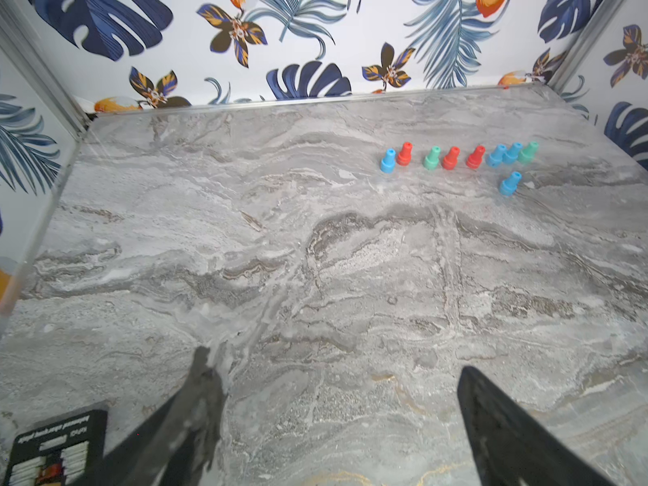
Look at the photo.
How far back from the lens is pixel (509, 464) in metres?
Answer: 0.074
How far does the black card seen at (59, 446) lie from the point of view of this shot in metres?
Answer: 0.278
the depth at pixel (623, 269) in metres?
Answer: 0.404
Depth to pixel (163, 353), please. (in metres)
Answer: 0.337
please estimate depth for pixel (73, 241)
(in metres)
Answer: 0.413
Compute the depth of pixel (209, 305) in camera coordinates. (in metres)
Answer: 0.366
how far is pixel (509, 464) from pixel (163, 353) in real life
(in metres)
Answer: 0.359
